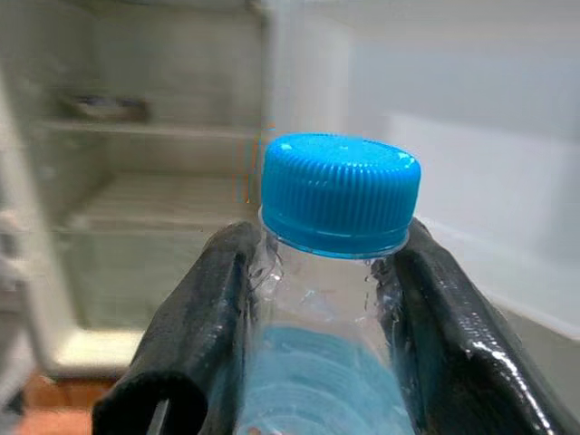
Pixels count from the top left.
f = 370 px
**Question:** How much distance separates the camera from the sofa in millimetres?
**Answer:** sofa not found

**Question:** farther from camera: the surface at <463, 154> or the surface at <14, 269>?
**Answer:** the surface at <14, 269>

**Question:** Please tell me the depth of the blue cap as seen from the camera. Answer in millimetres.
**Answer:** 63 mm

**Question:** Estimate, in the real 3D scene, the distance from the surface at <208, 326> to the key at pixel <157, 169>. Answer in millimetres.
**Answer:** not found

